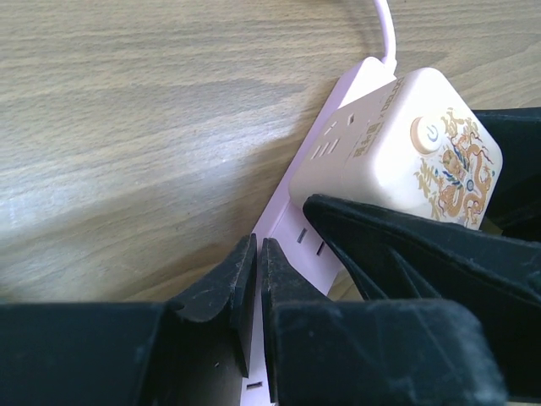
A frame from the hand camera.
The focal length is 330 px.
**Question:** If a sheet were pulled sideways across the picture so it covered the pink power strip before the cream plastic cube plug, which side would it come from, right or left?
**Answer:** Left.

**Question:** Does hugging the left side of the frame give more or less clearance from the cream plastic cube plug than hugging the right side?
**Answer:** More.

